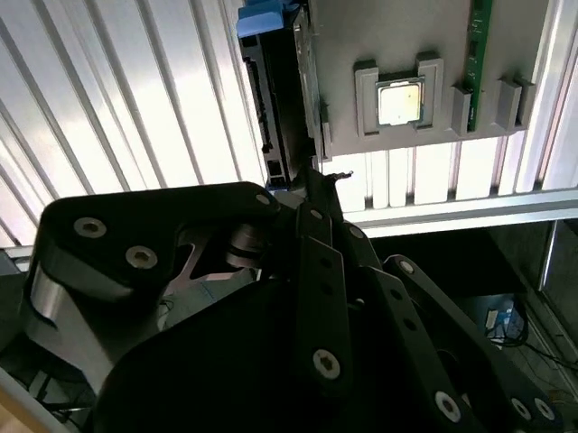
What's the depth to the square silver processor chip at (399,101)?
10.9 in.
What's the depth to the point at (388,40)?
10.4 in.
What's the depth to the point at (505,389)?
3.2 in.
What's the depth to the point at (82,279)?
2.7 in.
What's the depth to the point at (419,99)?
10.8 in.
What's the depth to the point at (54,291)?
2.9 in.
